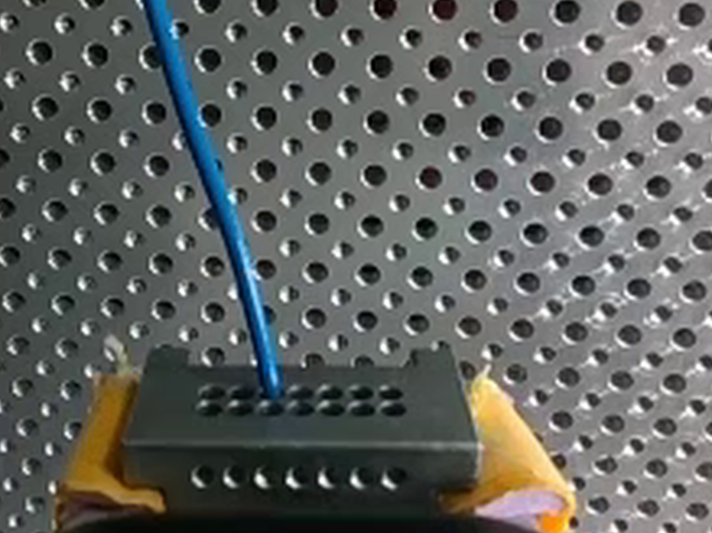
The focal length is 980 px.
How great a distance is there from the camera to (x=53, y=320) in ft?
1.259

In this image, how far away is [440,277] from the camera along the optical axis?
374 mm

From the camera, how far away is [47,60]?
0.343m

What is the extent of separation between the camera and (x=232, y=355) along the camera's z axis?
0.389 meters

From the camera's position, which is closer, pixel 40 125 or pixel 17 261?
pixel 40 125

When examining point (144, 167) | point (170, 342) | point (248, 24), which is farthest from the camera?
point (170, 342)

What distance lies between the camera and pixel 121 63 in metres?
0.340

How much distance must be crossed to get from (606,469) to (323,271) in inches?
5.75

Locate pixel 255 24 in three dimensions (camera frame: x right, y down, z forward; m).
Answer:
(-0.035, -0.083, 0.334)

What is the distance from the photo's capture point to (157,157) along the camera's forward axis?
1.176 ft

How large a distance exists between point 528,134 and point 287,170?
0.086m

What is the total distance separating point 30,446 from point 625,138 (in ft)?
0.884

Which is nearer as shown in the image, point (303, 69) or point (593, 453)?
point (303, 69)

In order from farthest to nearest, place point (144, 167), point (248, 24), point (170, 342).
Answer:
point (170, 342), point (144, 167), point (248, 24)

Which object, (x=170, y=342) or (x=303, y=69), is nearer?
(x=303, y=69)

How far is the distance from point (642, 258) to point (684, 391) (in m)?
0.062

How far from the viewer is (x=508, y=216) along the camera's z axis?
1.192ft

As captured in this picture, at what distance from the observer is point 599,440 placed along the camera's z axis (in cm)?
40.4

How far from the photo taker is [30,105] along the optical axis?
1.138 ft

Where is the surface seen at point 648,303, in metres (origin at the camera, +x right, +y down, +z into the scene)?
(0.110, 0.014, 0.378)

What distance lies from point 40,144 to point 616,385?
24.0cm

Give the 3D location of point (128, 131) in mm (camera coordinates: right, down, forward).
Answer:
(-83, -49, 353)

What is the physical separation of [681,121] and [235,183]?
0.158m
